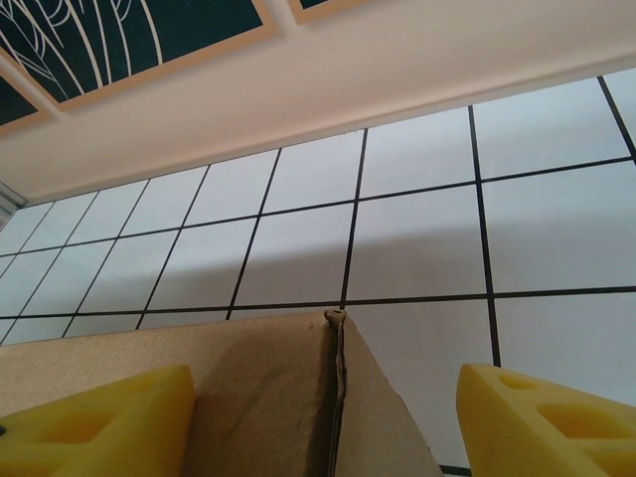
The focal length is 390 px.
How far into the scene is the spot at (x=536, y=78), counting from the camera? I need it in inches.

The spot at (x=536, y=78) sits about 13.6 in away.

How far into the scene is the spot at (x=399, y=178), counting from the camera? I need it in inches.

The spot at (x=399, y=178) sits about 13.3 in away.

How far into the scene is the spot at (x=429, y=34), counting from the camera? I need it in inches.

The spot at (x=429, y=34) sits about 13.8 in away.

How far into the scene is the spot at (x=584, y=48), counting from the camera? I need it in inches.

The spot at (x=584, y=48) sits about 13.1 in away.

How far into the scene is the spot at (x=113, y=25), counting from the camera? I need it in inches.

The spot at (x=113, y=25) sits about 15.7 in away.

